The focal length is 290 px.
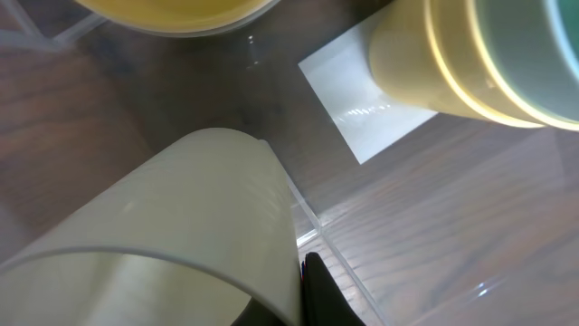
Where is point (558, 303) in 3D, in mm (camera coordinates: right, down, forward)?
(197, 103, 215)

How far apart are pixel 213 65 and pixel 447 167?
0.160 metres

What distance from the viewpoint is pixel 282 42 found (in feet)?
0.558

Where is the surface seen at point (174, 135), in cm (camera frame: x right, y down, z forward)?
(-7.0, -1.7, 17.4)

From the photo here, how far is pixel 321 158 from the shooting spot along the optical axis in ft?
0.600

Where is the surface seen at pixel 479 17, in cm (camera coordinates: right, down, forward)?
(4.6, -3.5, 7.0)

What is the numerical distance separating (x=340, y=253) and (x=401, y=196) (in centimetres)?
5.4

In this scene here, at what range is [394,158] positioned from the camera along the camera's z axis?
18.6cm

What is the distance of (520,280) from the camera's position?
209mm

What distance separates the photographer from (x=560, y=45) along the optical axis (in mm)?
55

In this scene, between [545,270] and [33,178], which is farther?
[545,270]

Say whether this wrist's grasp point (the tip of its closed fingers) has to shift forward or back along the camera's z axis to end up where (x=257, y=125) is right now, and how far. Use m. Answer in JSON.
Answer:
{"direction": "forward", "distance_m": 0.082}

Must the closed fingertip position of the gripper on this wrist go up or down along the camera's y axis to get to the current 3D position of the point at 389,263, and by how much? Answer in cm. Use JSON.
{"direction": "down", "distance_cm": 3.4}

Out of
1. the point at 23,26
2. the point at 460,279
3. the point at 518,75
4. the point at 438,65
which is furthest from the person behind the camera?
the point at 460,279

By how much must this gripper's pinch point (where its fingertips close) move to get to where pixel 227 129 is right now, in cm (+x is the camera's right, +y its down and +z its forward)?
(-3.6, -5.3, 7.4)

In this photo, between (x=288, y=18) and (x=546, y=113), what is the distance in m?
0.136

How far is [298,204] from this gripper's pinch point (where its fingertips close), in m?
0.092

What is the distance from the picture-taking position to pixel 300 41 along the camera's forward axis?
0.171 metres

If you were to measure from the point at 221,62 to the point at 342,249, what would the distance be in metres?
0.139

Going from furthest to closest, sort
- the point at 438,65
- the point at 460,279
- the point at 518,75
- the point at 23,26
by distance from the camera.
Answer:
the point at 460,279
the point at 23,26
the point at 438,65
the point at 518,75

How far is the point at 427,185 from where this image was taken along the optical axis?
0.627 feet

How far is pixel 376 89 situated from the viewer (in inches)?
6.91

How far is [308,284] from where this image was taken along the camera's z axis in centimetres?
7.4

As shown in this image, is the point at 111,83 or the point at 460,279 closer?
the point at 111,83

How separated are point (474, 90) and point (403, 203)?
4.64 inches

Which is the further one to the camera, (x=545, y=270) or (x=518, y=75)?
(x=545, y=270)

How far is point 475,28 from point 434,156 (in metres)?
0.128
